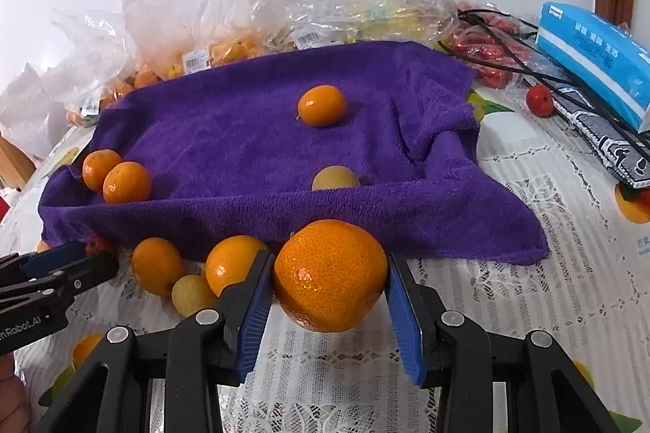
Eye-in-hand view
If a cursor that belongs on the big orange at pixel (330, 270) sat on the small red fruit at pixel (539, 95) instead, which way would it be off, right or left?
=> right
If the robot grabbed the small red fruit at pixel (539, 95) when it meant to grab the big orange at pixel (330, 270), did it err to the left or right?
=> right
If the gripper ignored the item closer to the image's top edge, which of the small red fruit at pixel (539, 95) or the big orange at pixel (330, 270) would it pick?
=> the big orange
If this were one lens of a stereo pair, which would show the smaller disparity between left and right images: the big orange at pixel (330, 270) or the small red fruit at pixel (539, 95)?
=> the small red fruit
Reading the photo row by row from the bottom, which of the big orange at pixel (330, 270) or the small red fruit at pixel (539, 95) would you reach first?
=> the big orange
